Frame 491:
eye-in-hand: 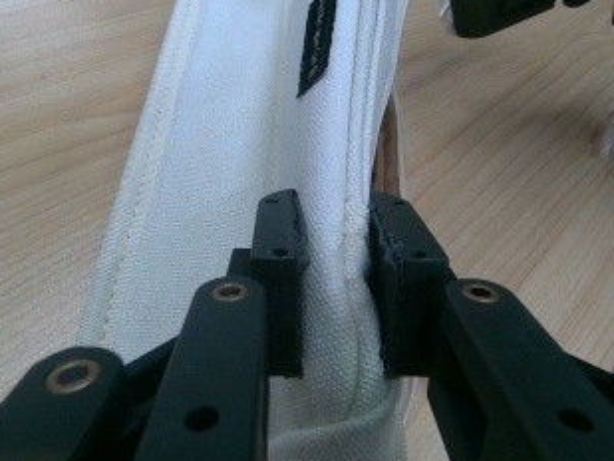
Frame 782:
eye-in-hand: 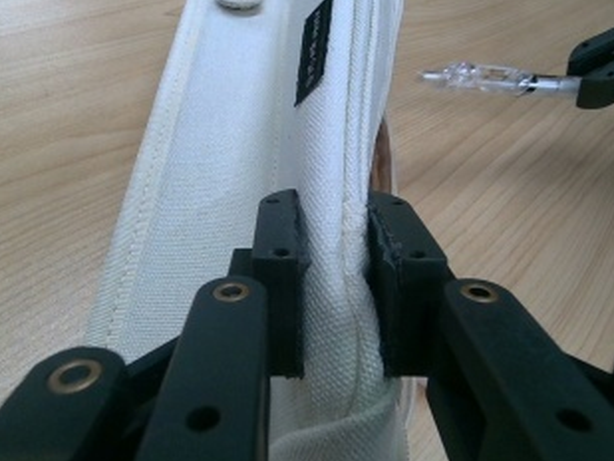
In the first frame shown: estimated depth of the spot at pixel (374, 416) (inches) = 3.5
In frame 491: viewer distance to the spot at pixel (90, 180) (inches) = 6.6
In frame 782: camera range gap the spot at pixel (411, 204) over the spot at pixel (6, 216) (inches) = 2.5
